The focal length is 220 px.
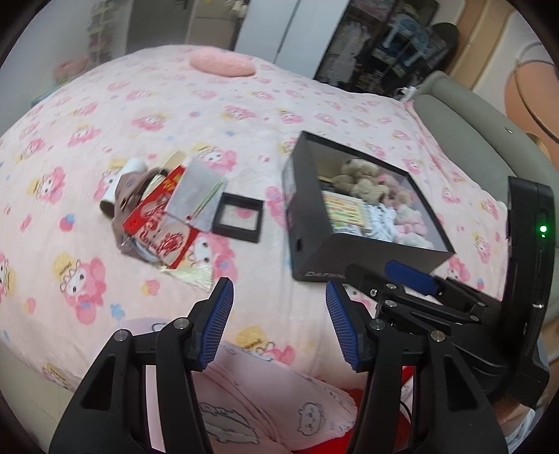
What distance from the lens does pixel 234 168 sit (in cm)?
38.5

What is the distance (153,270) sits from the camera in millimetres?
236

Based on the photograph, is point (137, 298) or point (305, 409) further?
point (137, 298)

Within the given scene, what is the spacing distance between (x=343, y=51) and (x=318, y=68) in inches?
12.35

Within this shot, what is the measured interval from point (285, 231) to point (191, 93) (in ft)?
1.717

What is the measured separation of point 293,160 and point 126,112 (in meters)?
0.443

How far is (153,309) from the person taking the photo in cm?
20.9

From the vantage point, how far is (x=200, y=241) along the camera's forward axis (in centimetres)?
28.1

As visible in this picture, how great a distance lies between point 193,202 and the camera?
0.972 feet

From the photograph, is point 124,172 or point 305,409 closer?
point 305,409

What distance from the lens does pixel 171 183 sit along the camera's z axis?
277 millimetres

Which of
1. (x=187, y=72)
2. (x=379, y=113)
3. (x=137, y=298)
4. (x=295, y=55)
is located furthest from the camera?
(x=295, y=55)

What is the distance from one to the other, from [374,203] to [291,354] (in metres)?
0.299

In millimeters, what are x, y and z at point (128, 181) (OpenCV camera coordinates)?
(-212, -65, 244)

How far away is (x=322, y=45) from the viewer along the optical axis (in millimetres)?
1353

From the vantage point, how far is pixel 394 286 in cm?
11.7

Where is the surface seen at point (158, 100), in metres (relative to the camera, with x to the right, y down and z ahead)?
(-0.331, -0.353, 0.451)

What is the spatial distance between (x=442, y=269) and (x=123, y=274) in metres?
0.599

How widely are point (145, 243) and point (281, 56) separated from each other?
1994mm

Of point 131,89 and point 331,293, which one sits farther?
point 131,89

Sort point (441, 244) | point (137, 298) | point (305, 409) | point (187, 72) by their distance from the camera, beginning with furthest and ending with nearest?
point (187, 72) → point (441, 244) → point (137, 298) → point (305, 409)

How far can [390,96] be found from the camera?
1682 millimetres

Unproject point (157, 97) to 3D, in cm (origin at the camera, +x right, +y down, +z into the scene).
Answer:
(-34.6, -37.3, 45.9)
